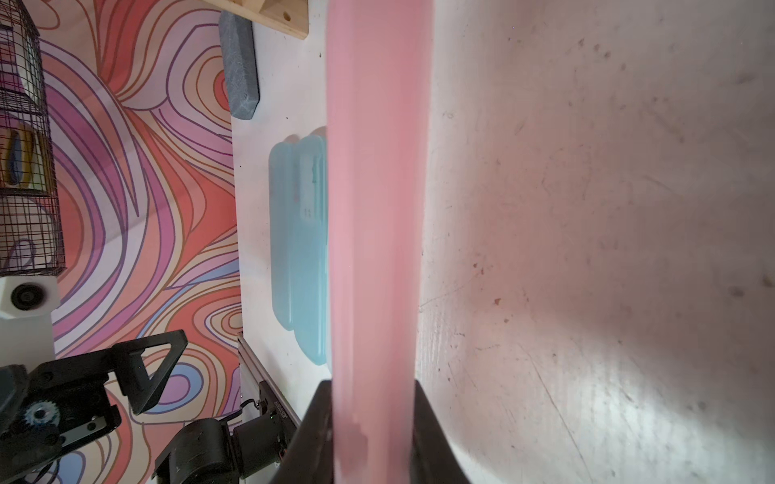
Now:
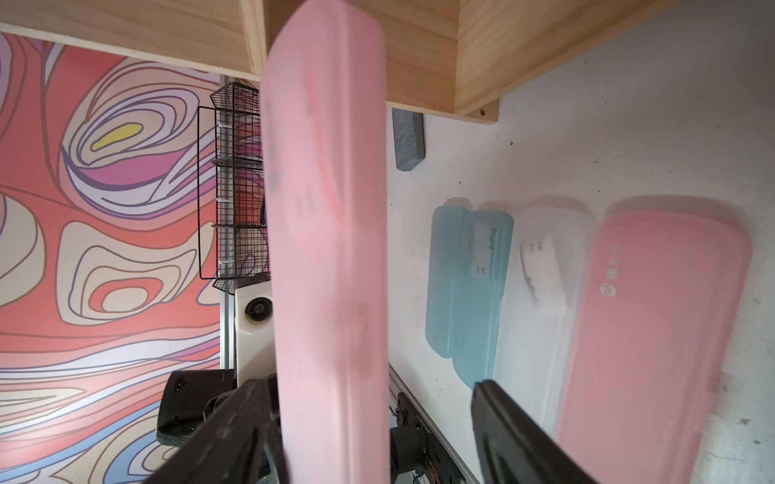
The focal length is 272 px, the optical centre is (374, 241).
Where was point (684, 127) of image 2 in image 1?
out of view
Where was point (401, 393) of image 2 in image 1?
[263, 382]
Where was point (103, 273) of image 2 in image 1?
out of view
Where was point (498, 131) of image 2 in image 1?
[310, 46]
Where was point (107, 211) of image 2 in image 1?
out of view
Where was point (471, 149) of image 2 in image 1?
[295, 74]
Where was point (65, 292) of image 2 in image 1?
out of view
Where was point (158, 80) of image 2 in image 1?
out of view
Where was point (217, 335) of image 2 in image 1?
out of view
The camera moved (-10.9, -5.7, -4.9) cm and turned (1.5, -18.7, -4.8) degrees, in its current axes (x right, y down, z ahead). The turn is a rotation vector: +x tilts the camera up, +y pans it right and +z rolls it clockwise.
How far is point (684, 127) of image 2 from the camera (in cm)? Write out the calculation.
Same point in image 1: out of view, so can't triangulate
Estimated depth ~ 18.6 cm
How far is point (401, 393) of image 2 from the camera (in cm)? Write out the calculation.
Same point in image 1: (263, 382)
Lens distortion: small, but non-square pixels can throw off triangulation
Estimated depth ~ 56.8 cm
